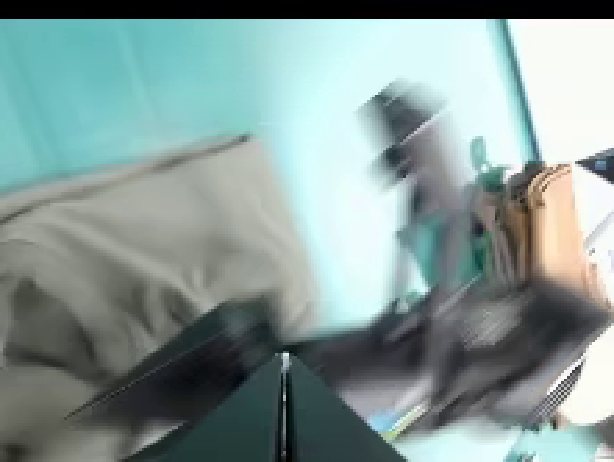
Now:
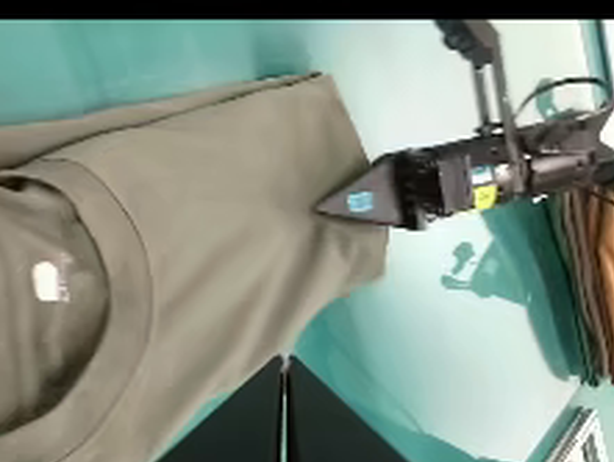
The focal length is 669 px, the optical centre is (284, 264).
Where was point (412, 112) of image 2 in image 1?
[345, 171]
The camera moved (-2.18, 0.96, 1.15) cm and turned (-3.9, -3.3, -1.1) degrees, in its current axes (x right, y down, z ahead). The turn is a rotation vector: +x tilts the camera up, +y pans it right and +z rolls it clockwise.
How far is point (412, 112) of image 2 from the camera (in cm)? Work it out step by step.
Same point in image 1: (345, 171)
Lens distortion: small
Without the rotation = (345, 171) rotated by (3.9, 3.3, 1.1) degrees = (387, 125)
Disparity in x = 387 - 412 = -25 px
Pixels from centre = 387 - 284 = 103 px
Depth = (focal length * move right - pixels from centre * move ahead) / disparity = (669 * (-2.18) - 103 * 1.15) / (-25) = (-1458.42 - 118.45) / (-25) = -1576.87 / (-25) = 63.1 cm
